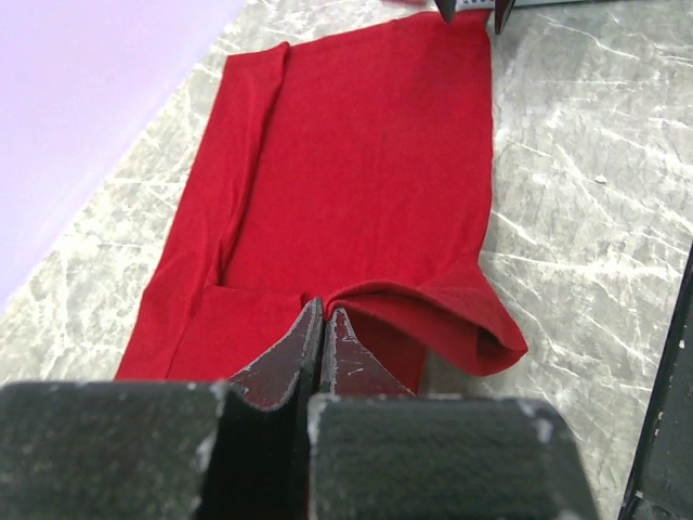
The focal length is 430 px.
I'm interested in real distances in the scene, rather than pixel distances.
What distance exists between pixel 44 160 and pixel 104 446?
685 mm

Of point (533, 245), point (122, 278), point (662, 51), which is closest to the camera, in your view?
point (533, 245)

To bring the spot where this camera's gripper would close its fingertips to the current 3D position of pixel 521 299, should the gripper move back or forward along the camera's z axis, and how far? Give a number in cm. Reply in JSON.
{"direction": "forward", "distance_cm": 19.0}

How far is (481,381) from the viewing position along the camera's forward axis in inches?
12.61

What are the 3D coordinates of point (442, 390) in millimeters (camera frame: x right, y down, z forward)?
(75, 99, 328)

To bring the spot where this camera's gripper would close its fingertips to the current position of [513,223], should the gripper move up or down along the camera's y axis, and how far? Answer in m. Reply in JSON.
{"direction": "up", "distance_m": 0.052}

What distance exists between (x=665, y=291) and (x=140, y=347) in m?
0.477

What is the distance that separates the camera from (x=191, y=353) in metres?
0.418

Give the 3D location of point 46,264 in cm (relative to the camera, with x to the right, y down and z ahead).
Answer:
(-41.8, 0.3, 58.6)

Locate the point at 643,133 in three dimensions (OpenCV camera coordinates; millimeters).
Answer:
(263, -114, 369)

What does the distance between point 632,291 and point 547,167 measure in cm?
13.5

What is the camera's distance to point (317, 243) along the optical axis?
434mm

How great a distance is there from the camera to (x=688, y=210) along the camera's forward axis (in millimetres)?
327

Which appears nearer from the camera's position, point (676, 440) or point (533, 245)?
point (676, 440)

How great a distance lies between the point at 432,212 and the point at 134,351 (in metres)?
0.339

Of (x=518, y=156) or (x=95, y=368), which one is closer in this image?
(x=518, y=156)

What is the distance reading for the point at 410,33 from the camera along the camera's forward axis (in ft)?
1.777

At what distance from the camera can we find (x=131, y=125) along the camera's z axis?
65.2cm

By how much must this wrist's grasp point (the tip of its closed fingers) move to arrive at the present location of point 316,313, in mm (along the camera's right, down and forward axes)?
(-3, -2, -20)

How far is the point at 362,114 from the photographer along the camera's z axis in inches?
19.76

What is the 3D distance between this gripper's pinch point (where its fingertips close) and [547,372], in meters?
0.231

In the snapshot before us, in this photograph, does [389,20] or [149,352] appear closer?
[149,352]

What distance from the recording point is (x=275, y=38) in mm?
654

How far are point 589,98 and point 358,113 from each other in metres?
0.242

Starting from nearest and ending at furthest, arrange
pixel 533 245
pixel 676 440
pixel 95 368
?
pixel 676 440, pixel 533 245, pixel 95 368

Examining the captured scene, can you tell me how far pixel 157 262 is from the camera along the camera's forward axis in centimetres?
50.9

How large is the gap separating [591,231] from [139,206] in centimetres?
53.6
